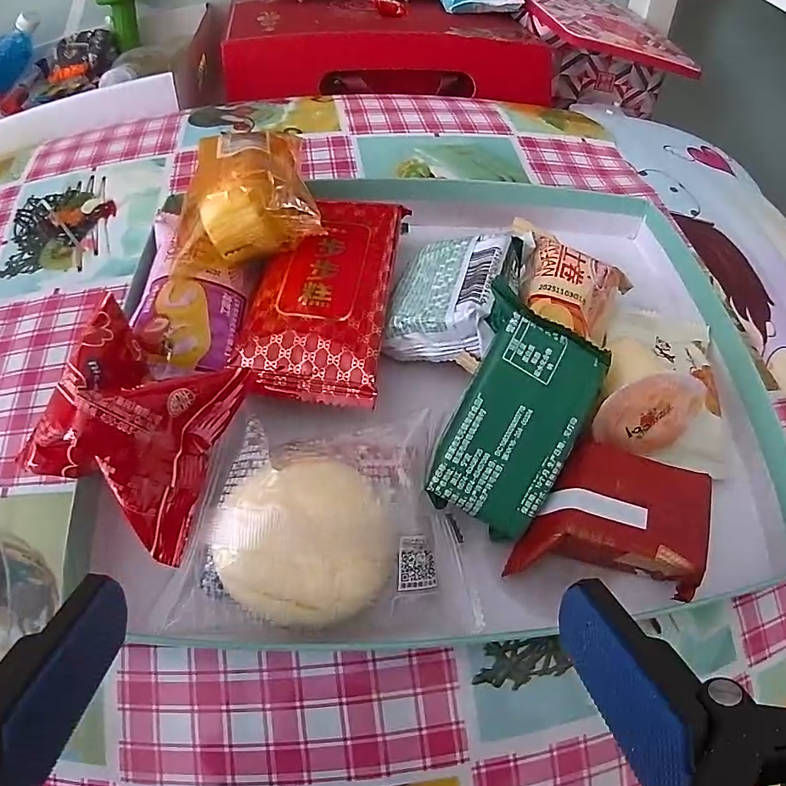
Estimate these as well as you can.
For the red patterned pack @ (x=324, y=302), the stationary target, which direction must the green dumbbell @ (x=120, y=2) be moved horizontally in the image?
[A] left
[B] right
B
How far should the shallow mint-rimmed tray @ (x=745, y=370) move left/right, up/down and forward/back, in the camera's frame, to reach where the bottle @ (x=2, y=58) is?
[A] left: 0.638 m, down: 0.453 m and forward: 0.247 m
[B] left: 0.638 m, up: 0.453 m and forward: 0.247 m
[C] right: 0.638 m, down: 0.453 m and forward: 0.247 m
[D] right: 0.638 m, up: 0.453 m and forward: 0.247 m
B
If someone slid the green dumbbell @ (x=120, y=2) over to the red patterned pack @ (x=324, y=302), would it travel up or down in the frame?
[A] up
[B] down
B
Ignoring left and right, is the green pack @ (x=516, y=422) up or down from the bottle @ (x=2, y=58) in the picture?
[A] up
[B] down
B
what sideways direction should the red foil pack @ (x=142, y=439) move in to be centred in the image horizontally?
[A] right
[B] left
A
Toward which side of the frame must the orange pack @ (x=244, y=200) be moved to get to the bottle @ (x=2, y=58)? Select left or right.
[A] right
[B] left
B
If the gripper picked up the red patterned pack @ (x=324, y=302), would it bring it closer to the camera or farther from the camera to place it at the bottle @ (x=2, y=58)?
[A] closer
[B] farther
B
